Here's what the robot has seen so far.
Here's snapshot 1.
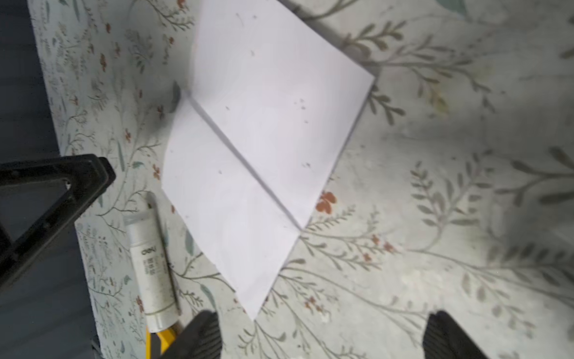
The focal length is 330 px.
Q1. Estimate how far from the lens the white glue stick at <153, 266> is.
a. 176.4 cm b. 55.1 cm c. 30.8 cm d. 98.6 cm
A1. c.

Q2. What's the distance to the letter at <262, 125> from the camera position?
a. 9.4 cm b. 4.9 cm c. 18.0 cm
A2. c.

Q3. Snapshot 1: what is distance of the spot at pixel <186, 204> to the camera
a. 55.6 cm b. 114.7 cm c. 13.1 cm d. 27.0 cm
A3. d.

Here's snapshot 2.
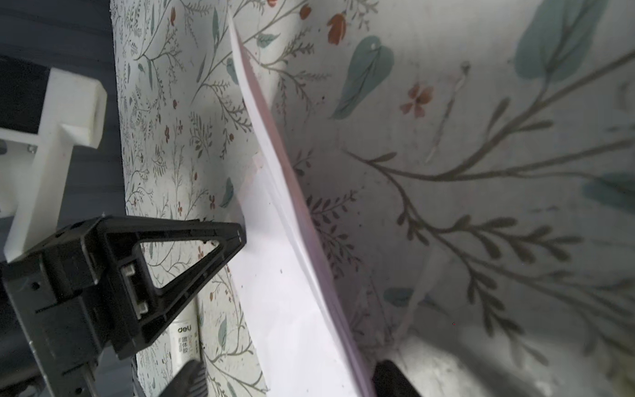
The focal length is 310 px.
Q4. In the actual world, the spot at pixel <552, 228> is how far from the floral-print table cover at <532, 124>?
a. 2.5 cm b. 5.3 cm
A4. a.

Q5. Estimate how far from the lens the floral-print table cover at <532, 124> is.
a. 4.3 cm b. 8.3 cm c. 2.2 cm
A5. b.

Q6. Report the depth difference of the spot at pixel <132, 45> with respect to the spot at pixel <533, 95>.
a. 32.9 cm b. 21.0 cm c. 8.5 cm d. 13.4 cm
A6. a.

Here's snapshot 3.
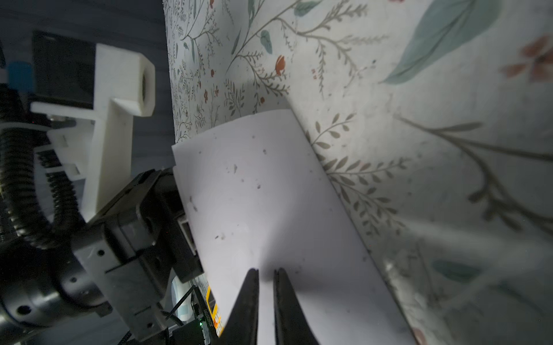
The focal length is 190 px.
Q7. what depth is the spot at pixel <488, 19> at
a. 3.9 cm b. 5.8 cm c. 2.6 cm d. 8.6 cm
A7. b.

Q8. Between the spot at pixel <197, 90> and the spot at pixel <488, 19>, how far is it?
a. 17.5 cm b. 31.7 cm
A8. b.

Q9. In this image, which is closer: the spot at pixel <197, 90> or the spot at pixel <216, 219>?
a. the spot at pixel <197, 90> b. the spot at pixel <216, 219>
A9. b.

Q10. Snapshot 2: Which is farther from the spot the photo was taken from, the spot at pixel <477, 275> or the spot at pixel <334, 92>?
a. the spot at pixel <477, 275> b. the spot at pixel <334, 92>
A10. b.

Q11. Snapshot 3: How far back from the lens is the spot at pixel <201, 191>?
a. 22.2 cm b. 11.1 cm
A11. b.

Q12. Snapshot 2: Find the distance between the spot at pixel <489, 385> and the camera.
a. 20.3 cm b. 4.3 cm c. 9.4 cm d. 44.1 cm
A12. c.

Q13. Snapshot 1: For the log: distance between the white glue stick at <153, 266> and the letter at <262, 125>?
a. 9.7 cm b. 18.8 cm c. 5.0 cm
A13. b.

